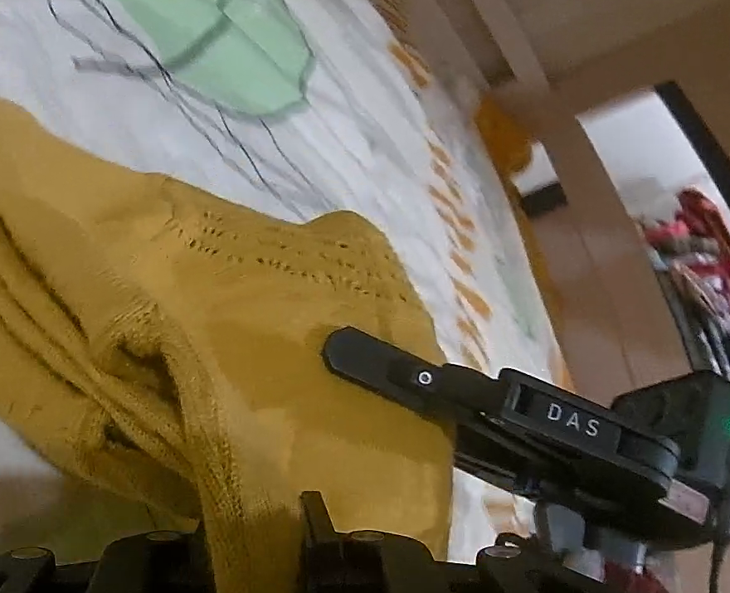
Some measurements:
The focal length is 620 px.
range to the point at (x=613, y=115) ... 135.1 cm
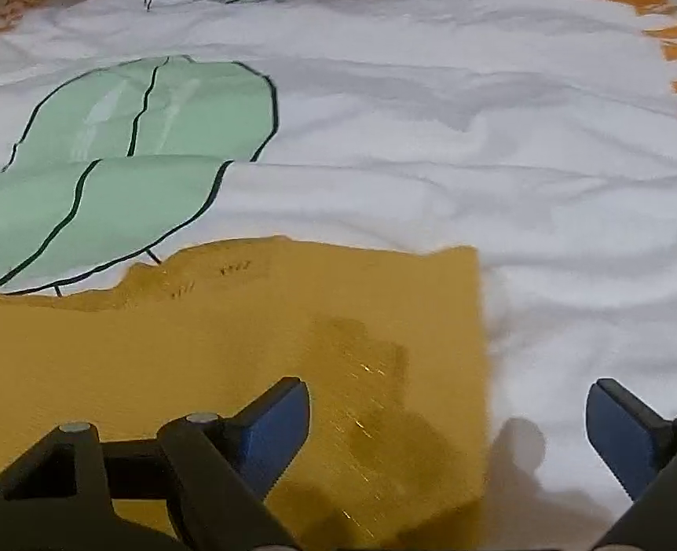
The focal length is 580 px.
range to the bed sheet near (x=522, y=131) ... 28.8 cm
